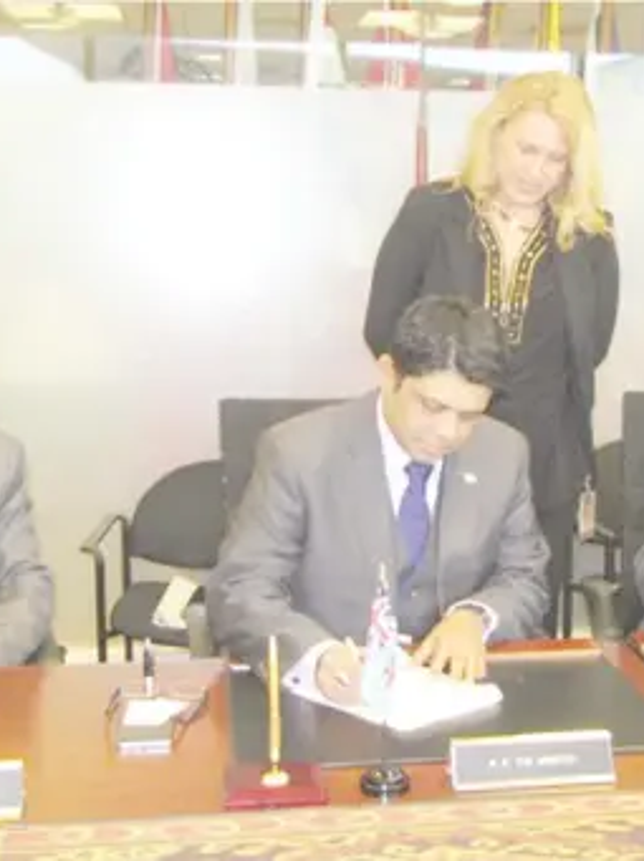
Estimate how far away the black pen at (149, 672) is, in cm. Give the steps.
Opposite edges: (147, 643), (150, 697)
Physical size across the line of sight ≈ 7.5 cm
Size in the image = sqrt((150 - 147)^2 + (697 - 643)^2) = 54 px
Focal length ≈ 1450 px
Depth = focal length * physical size / size in the image = 1450 * 7.5 / 54 = 201.4 cm
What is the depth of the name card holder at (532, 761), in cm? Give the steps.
Opposite edges: (447, 767), (614, 756)
Physical size across the line of sight ≈ 19.4 cm
Size in the image = sqrt((614 - 447)^2 + (767 - 756)^2) = 167 px
Depth = focal length * physical size / size in the image = 1450 * 19.4 / 167 = 168.4 cm
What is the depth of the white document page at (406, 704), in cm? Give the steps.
Opposite edges: (288, 692), (501, 689)
Physical size across the line of sight ≈ 28.0 cm
Size in the image = sqrt((501 - 288)^2 + (692 - 689)^2) = 213 px
Depth = focal length * physical size / size in the image = 1450 * 28.0 / 213 = 190.6 cm
